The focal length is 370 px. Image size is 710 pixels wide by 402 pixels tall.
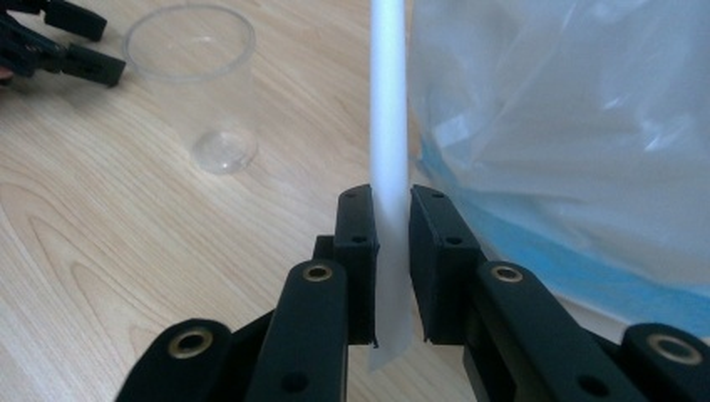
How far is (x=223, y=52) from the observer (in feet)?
0.798

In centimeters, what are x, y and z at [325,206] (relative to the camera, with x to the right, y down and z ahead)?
(-2.0, 0.5, 25.9)

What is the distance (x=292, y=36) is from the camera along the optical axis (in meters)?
0.364

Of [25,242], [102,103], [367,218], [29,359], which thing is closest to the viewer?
[367,218]

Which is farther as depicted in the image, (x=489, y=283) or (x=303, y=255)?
(x=303, y=255)

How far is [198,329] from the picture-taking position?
60mm

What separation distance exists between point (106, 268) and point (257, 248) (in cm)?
9.0

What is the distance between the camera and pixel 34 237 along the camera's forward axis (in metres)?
0.228

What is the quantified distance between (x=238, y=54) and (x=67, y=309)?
7.24 inches

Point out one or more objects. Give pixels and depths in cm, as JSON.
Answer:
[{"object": "straw", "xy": [389, 126], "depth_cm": 11.0}, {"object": "cup", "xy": [191, 79], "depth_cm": 18.7}]

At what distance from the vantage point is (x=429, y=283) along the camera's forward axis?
0.081m

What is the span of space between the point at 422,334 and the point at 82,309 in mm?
198

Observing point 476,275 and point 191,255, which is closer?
point 476,275

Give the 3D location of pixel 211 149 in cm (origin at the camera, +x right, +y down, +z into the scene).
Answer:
(-9.6, -3.4, 24.5)

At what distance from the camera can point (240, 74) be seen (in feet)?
0.670

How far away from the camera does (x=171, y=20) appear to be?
21.9 centimetres

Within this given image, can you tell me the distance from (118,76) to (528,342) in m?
0.350

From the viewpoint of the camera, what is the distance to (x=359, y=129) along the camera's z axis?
302 mm
